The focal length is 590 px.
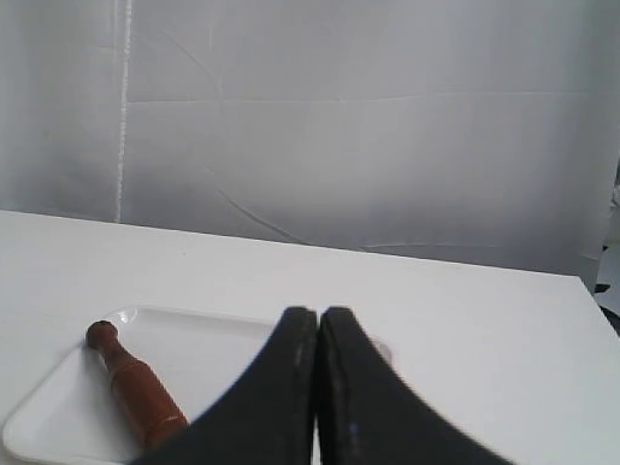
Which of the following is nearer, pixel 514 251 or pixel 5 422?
pixel 5 422

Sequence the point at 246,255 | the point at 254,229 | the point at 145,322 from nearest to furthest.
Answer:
the point at 145,322, the point at 246,255, the point at 254,229

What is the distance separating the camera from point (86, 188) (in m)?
0.837

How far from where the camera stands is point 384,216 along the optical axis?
81.4cm

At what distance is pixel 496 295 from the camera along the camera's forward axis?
2.172 feet

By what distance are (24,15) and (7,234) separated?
11.06 inches

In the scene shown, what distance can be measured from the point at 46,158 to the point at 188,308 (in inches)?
15.32

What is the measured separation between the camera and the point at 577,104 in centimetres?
73.8

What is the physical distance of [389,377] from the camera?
0.289ft

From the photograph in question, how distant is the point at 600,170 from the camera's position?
2.490 feet

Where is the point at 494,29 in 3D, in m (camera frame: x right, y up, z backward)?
(0.224, 0.247, -0.719)

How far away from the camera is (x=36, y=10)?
0.749m

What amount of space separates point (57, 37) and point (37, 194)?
0.222 metres

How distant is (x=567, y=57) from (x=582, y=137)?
0.102m

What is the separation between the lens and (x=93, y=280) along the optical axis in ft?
2.043

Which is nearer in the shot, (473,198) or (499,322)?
(499,322)

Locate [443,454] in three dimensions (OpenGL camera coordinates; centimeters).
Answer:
(1.5, -2.4, -6.6)
